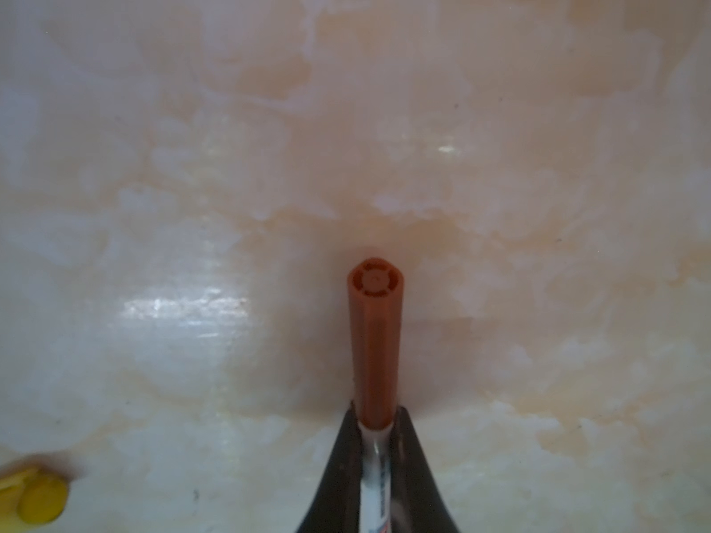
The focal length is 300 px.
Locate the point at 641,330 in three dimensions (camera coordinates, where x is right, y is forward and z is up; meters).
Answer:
(0.095, 0.093, -0.020)

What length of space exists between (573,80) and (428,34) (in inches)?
1.36

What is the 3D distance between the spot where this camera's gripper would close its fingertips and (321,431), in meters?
0.02

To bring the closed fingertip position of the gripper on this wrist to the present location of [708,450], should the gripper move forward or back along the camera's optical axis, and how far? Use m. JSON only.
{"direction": "forward", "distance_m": 0.028}

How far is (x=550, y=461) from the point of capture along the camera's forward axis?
11.7 cm

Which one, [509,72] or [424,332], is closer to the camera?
[509,72]

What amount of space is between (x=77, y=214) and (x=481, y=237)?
0.09 meters

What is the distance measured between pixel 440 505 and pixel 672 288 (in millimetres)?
94

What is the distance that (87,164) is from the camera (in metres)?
0.06

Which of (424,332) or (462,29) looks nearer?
(462,29)

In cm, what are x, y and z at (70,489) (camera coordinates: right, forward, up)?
(-8.8, 10.1, -6.4)

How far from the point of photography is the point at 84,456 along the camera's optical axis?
0.316ft

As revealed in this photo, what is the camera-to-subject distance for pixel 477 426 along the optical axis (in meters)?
0.10

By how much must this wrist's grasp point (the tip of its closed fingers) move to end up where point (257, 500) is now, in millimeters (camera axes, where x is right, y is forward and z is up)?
(-39, 15, -31)

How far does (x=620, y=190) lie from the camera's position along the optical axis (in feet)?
0.24

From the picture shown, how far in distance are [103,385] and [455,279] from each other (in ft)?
0.33

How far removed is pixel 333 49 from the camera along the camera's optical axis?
57mm

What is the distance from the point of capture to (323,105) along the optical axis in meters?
0.06

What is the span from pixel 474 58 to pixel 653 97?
1.79 inches

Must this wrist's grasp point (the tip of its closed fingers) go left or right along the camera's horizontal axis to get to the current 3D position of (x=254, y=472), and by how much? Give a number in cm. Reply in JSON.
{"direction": "left", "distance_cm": 3.9}

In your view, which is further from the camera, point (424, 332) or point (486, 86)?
point (424, 332)

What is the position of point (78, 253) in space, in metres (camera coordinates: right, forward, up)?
(-0.062, 0.071, 0.003)

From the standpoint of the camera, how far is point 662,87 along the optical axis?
0.207ft

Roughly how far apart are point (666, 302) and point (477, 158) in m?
0.08

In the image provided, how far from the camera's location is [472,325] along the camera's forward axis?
0.09 meters
